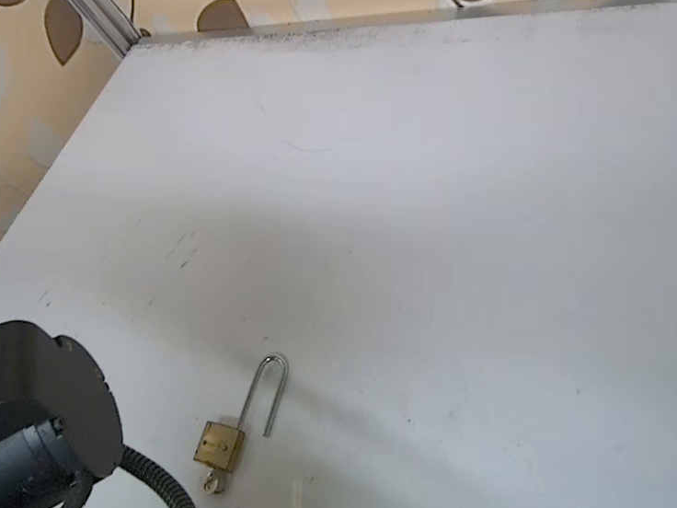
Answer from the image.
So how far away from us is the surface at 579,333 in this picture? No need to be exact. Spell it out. three hundred sixty-nine millimetres
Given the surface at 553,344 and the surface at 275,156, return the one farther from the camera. the surface at 275,156
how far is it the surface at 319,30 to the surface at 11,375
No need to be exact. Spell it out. five hundred twenty-seven millimetres
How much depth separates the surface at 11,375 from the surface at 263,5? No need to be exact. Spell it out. four hundred eighty-nine millimetres
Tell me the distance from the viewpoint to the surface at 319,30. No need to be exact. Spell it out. six hundred fifty-seven millimetres
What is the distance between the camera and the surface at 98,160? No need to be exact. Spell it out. seven hundred fourteen millimetres
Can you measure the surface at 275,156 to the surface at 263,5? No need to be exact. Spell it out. two hundred thirty-one millimetres
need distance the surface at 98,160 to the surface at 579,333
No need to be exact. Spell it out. five hundred sixty-five millimetres
